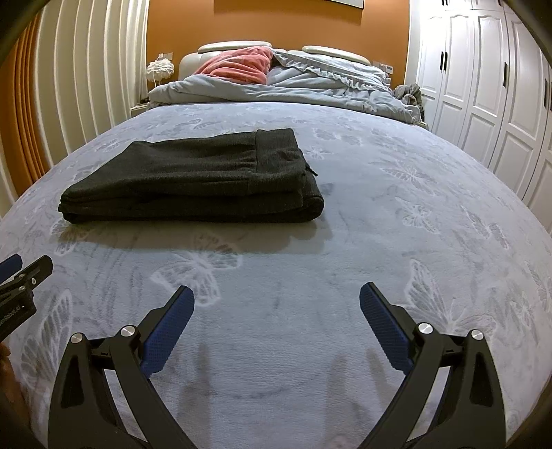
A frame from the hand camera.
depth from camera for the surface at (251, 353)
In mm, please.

about 110 mm

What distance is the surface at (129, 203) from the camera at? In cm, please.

about 18.0 cm

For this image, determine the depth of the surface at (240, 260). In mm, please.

about 166 mm

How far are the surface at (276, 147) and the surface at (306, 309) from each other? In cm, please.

about 18.5 cm

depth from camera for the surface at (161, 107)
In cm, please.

about 89.1 cm

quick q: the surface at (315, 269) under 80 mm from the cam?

no

